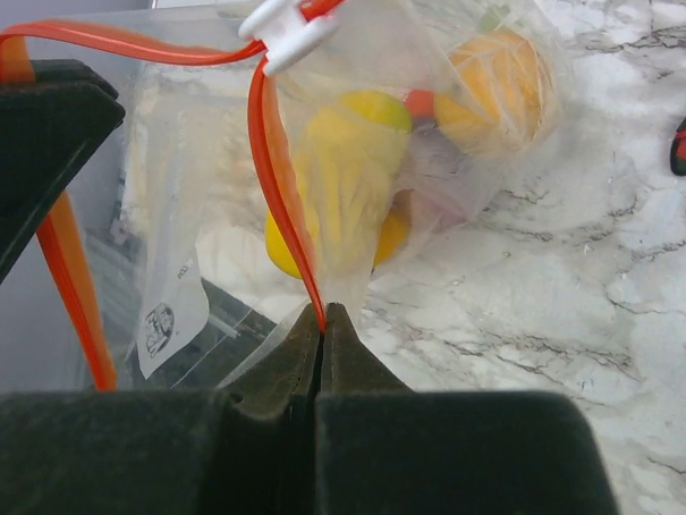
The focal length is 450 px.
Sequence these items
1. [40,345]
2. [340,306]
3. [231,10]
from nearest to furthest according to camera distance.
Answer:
1. [340,306]
2. [231,10]
3. [40,345]

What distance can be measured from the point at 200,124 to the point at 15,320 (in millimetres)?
350

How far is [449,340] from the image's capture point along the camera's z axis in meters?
0.350

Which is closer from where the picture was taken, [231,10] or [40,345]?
[231,10]

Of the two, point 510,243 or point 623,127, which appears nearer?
point 623,127

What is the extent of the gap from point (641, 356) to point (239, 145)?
39.3cm

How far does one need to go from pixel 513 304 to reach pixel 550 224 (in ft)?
0.207

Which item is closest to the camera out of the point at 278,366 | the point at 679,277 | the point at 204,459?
the point at 204,459

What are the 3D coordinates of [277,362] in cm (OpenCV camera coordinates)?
(-1.4, 2.2, 9.4)

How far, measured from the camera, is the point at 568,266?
0.989ft

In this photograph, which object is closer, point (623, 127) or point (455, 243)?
point (623, 127)

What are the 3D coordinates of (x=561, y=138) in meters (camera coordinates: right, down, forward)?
(0.147, -0.079, 0.295)

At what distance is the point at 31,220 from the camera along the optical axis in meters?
0.118

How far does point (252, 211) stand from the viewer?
17.68 inches

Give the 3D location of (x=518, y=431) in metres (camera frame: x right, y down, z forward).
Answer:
(0.013, 0.012, 0.032)

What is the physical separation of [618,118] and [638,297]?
4.53 inches

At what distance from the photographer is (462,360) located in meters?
0.346

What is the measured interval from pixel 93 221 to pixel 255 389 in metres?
0.542

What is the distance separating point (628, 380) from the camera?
29.0 cm

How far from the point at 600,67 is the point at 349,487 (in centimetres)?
32.8

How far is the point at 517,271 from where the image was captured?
1.046ft

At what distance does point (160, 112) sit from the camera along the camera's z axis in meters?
0.512

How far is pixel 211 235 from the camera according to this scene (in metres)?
0.472
